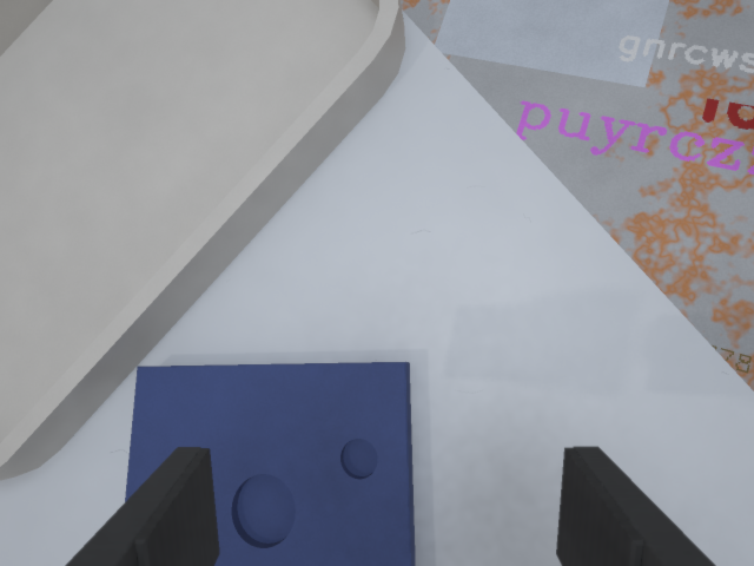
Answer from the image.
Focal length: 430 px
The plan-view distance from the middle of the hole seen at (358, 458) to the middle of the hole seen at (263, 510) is 4 cm.
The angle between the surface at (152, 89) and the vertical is 90°.
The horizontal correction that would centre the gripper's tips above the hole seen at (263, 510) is 6 cm.
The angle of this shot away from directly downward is 15°.
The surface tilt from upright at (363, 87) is 0°.
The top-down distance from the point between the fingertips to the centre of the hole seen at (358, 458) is 2 cm.
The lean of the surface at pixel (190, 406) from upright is 90°.
